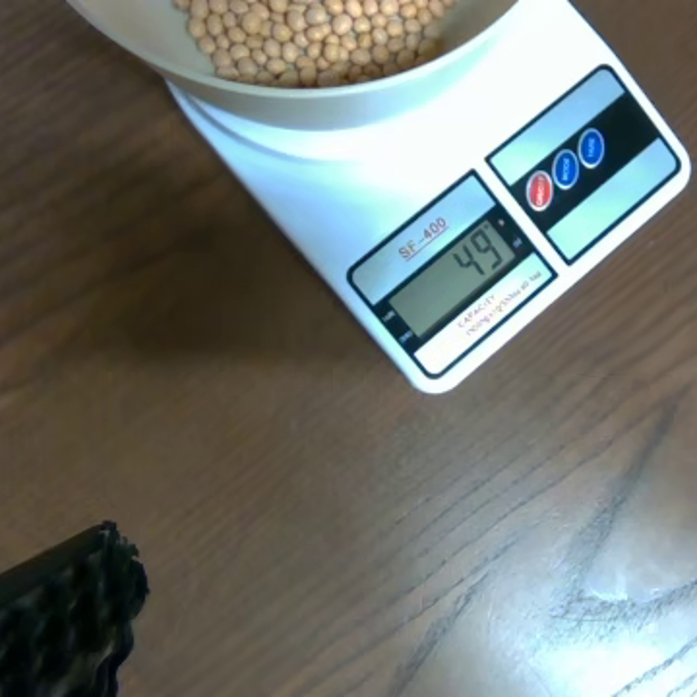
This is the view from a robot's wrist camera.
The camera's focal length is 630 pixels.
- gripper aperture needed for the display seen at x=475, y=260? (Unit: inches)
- 0.8 in
